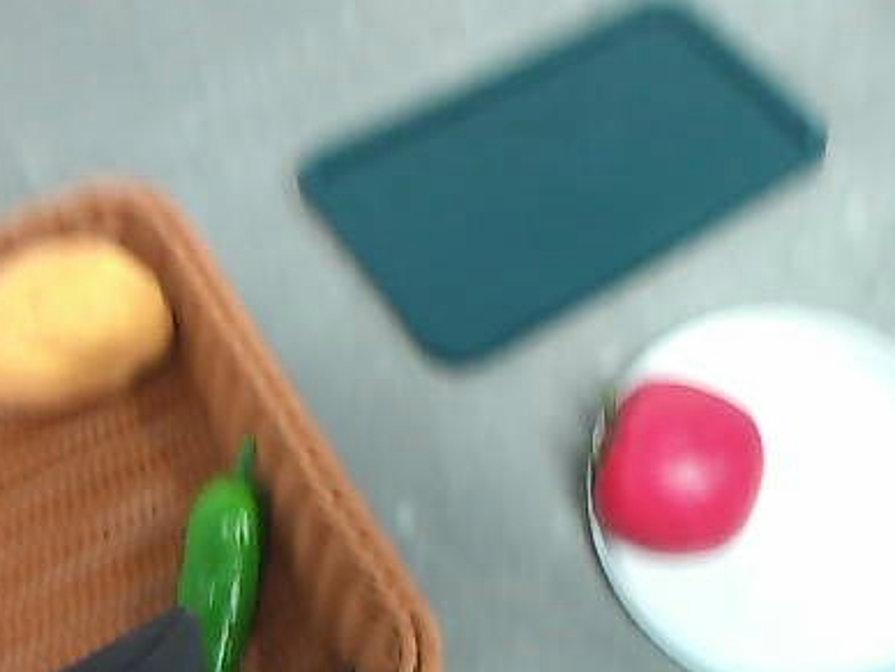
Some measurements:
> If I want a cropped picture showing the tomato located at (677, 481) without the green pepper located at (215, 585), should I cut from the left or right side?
Left
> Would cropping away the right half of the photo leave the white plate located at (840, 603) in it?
No
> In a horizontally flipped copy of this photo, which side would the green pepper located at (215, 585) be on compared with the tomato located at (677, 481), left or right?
Right
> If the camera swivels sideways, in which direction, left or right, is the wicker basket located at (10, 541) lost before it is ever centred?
Right
